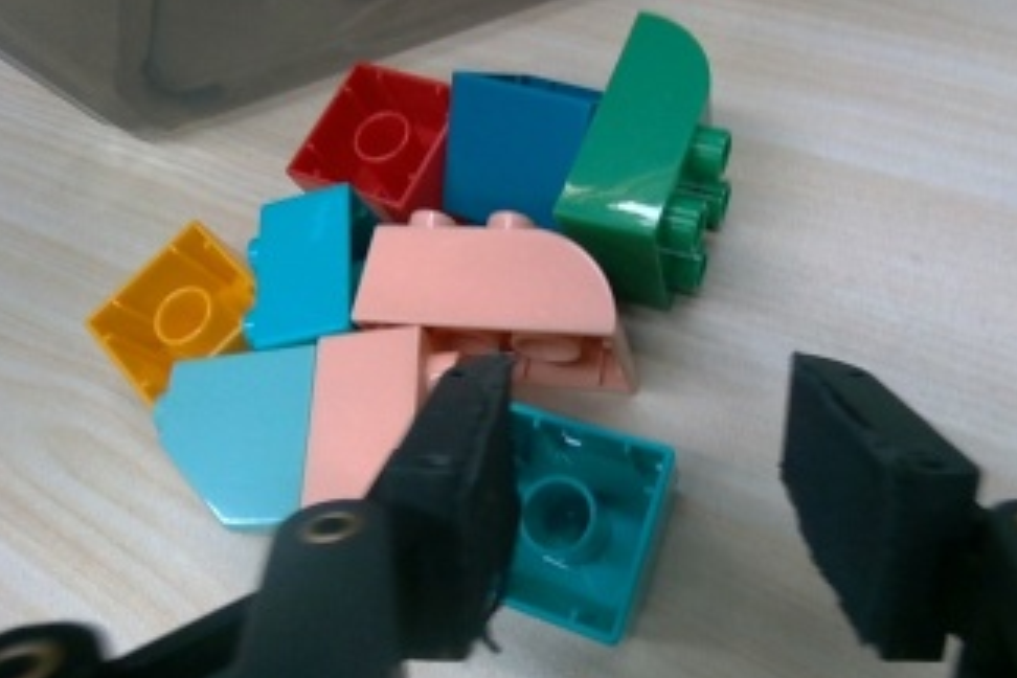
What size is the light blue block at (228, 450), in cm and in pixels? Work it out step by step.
Actual span: about 2.9 cm
Opposite edges: (221, 521), (238, 355)
Apparent span = sqrt((238 - 221)^2 + (521 - 355)^2) = 167 px
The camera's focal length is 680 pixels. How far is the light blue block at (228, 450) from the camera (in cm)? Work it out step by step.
Distance = focal length * actual span / apparent span = 680 * 2.9 / 167 = 11.8 cm
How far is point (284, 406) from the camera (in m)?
0.117
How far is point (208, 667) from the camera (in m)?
0.061
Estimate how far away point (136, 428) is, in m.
0.159
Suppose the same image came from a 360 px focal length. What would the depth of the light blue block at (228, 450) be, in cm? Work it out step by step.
Distance = focal length * actual span / apparent span = 360 * 2.9 / 167 = 6.3 cm
